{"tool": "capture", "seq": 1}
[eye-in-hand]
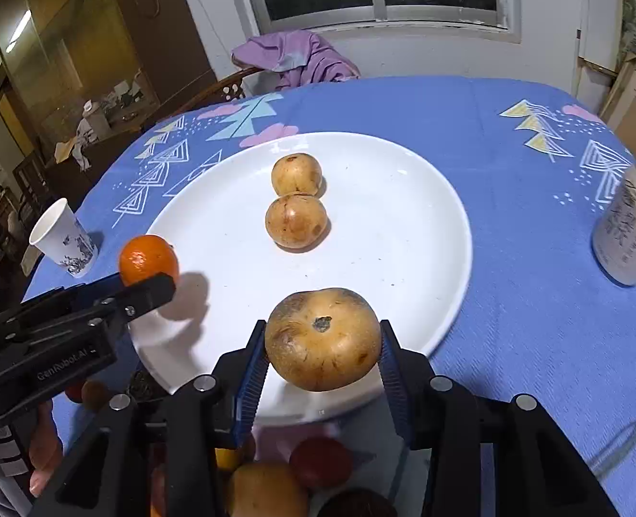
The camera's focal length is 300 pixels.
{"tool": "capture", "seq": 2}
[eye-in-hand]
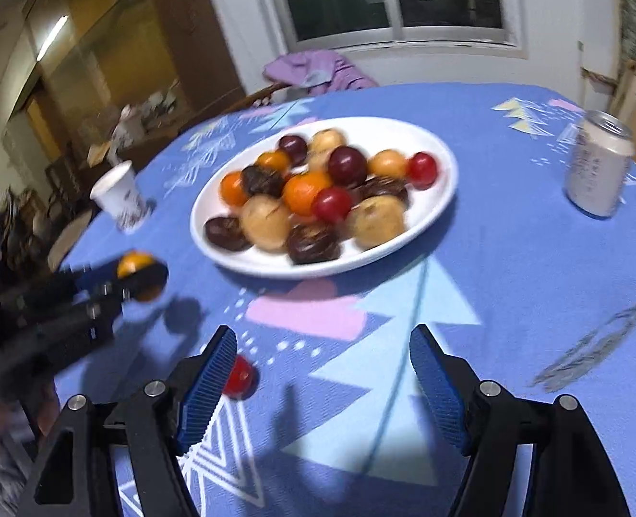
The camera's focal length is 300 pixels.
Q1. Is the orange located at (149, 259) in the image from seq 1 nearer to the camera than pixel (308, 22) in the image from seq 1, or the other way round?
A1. the orange located at (149, 259) in the image from seq 1

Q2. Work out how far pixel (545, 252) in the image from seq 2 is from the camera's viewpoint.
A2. 18.6 centimetres

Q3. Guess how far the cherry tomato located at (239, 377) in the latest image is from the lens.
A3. 16.5 centimetres

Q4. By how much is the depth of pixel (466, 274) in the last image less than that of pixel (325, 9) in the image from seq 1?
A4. 77.9 centimetres

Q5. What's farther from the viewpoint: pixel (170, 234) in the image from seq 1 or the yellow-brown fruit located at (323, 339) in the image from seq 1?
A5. pixel (170, 234) in the image from seq 1

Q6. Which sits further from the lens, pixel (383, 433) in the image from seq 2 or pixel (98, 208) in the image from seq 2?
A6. pixel (98, 208) in the image from seq 2

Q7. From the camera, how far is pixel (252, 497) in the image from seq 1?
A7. 10.5 centimetres

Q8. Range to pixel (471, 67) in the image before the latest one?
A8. 90.2 centimetres

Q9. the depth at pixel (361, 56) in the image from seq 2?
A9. 110.9 centimetres

